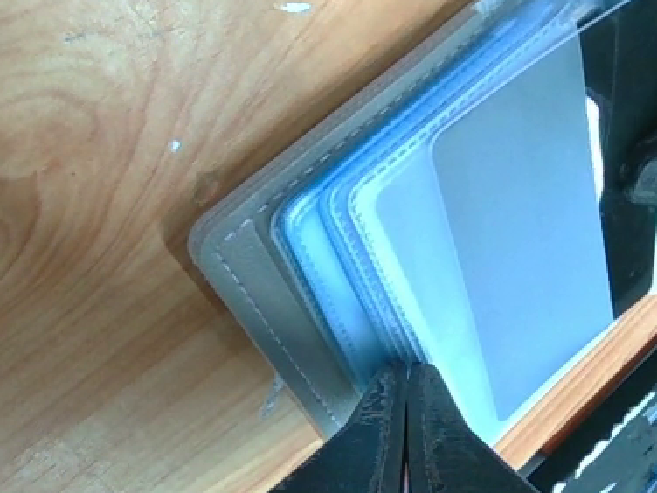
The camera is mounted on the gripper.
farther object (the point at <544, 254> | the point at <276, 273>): point at <544, 254>
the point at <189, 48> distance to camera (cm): 10
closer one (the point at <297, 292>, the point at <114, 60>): point at <114, 60>
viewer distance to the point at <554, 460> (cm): 24
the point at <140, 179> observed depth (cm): 10
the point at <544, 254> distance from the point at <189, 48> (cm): 8
